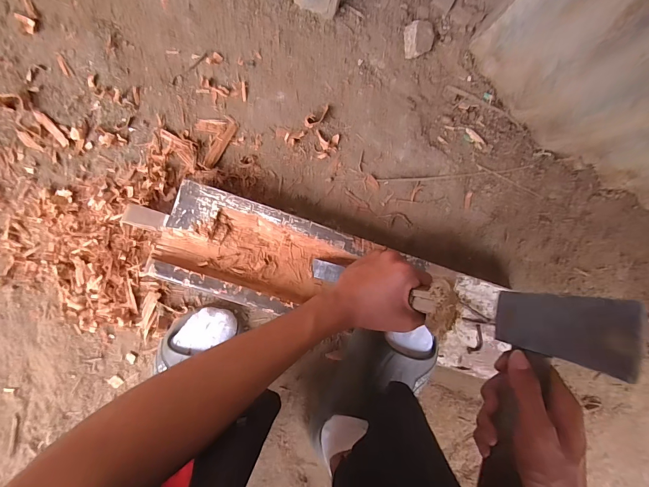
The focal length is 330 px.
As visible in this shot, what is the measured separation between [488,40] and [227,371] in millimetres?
580

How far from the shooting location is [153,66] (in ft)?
1.555

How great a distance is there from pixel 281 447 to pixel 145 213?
40.1 centimetres

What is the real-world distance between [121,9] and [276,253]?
0.402m

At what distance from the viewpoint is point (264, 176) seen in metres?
0.500

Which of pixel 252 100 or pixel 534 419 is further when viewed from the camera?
pixel 252 100

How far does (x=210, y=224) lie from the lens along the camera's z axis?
43.7 centimetres

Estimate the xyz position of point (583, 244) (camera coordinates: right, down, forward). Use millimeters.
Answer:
(448, 1, 576)

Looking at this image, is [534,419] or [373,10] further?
[373,10]

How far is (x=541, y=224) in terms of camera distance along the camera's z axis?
1.885 feet

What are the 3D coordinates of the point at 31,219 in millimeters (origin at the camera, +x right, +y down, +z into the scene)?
(-402, -33, 458)

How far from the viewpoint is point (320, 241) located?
1.508 feet

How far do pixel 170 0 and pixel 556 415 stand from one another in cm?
66.9

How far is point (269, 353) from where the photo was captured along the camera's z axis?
0.323 m

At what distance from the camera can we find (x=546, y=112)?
1.701 feet

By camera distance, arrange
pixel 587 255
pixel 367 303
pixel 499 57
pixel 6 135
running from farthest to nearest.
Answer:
pixel 587 255, pixel 499 57, pixel 6 135, pixel 367 303

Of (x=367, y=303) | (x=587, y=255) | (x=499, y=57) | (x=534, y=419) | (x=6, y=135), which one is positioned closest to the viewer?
(x=534, y=419)

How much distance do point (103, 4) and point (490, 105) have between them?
601 millimetres

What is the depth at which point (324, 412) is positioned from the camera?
496 mm

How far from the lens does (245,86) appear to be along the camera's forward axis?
49.4 centimetres

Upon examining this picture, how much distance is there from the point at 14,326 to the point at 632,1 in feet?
2.732

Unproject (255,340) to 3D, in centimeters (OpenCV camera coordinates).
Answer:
(-6.8, 9.5, 32.6)
